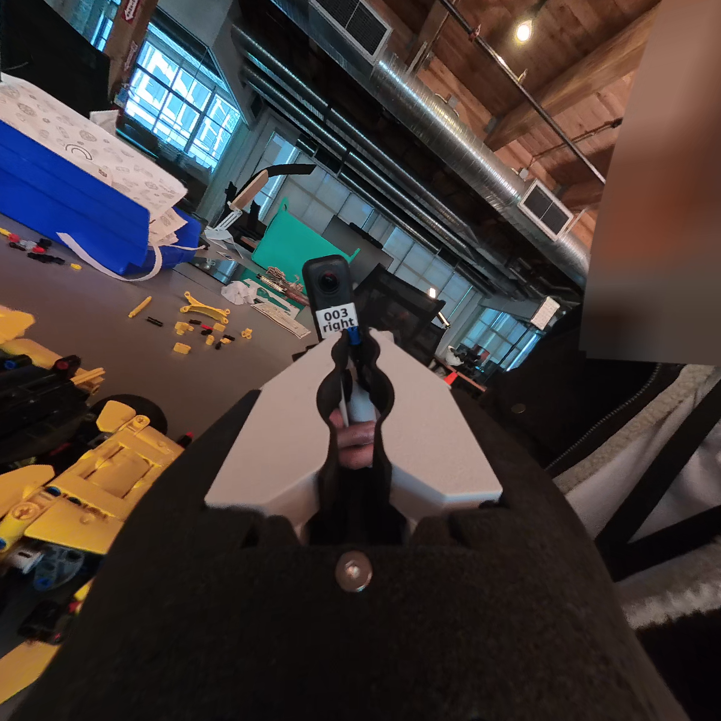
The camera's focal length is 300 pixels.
### Check which of the spot at column 261, row 456 and the spot at column 115, row 38 is farther from the camera.
spot at column 115, row 38

### Of the spot at column 209, row 35 and the spot at column 216, row 260, which is a longer way from the camera?
spot at column 209, row 35

### Work out how far the spot at column 94, row 362 is from the camera's viewpoint. Answer in cm. Round it.
25

### camera to the spot at column 359, row 363 distance pls
Answer in cm. Round it.
18

### So is the spot at column 7, row 301 further from the camera than 60 cm, would you say?
No

### In the actual world, the spot at column 115, row 38 is how far from the spot at column 261, row 456? Answer in cm. Round it.
491

### Please give distance of the spot at column 94, row 362 from the spot at column 359, row 363. Answer in cm. Round it.
23

